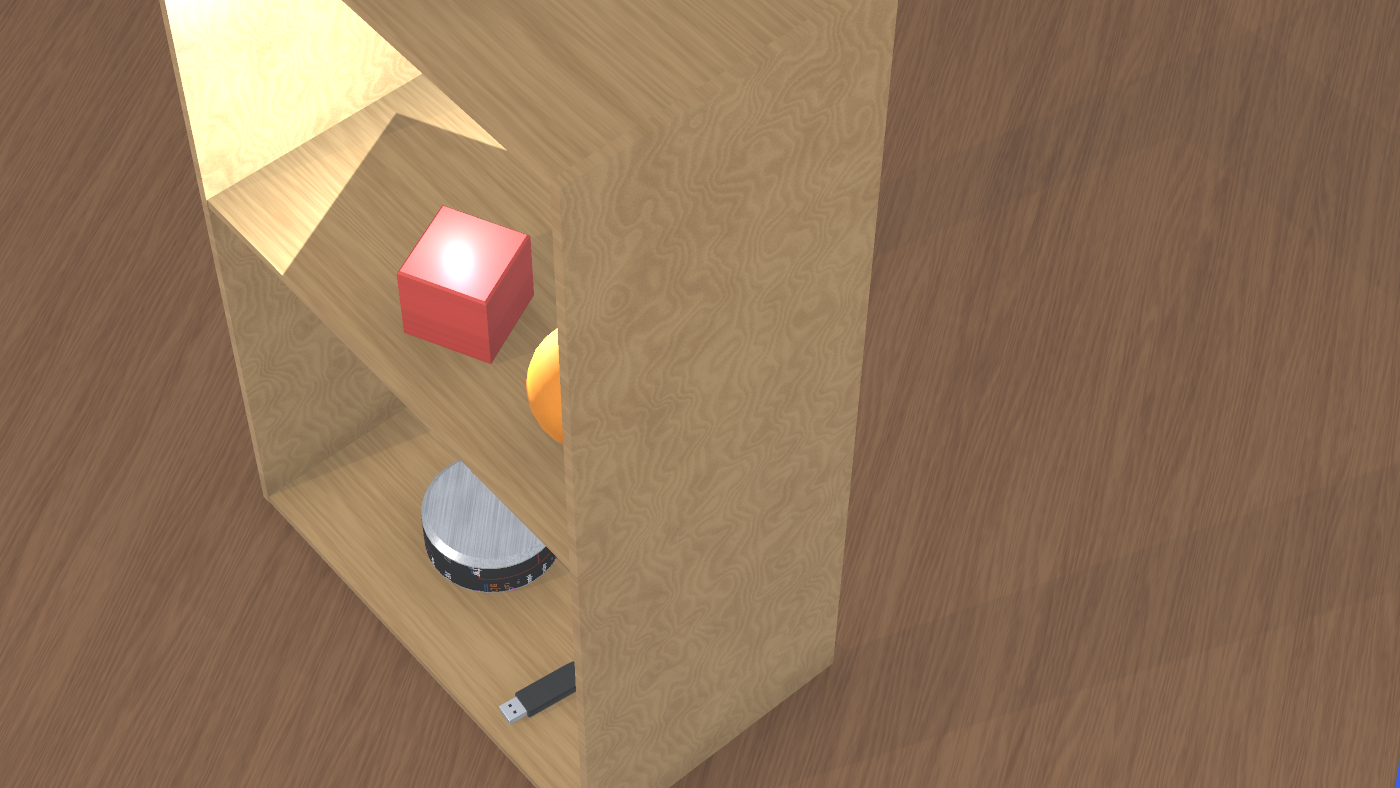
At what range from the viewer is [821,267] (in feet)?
4.081

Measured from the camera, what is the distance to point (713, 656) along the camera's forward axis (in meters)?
1.445

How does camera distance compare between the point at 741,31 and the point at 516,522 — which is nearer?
the point at 741,31

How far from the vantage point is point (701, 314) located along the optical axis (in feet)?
3.916

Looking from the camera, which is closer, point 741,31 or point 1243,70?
point 741,31

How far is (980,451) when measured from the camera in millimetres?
1667

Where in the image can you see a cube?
[466,284]

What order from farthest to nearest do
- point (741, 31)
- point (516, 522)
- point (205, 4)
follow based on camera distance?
1. point (516, 522)
2. point (205, 4)
3. point (741, 31)

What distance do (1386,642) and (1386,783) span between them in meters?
0.097

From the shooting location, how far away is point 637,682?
1398 mm

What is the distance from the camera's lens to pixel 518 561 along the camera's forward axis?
1.568m

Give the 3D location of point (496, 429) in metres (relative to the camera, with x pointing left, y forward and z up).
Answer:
(0.102, 1.322, -0.018)

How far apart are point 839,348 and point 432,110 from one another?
29.1 cm

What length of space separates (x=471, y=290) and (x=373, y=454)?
1.196 ft

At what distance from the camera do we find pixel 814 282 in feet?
4.097

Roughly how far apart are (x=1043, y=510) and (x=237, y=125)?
56.3 cm

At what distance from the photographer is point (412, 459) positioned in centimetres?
165.1

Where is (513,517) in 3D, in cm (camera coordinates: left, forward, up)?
(11.2, 158.3, -7.4)
